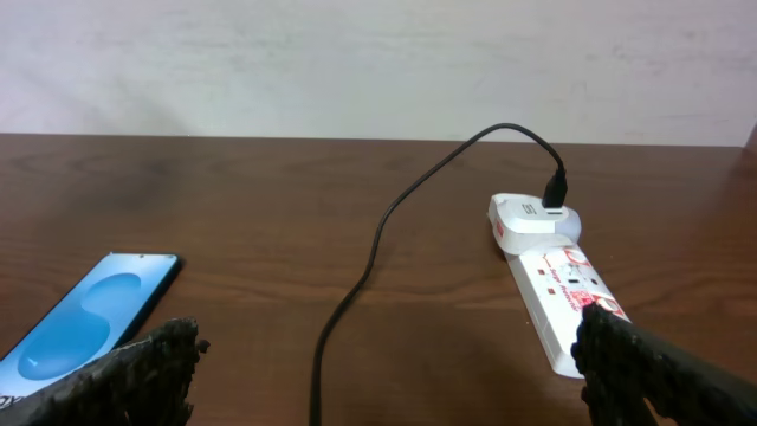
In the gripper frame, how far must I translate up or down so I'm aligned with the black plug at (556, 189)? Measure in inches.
down: 1.9 inches
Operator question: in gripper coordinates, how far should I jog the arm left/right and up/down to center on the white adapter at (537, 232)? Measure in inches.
right: 5.4 inches; down: 3.1 inches
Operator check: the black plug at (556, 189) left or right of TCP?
right
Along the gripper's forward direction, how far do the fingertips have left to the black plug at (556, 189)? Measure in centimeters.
23.8 centimeters
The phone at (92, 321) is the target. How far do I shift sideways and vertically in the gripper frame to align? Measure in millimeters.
left: 217 millimeters; down: 126 millimeters
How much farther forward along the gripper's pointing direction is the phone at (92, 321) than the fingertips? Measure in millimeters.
156 millimeters
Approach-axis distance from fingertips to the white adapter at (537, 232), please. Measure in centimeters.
21.6 centimeters
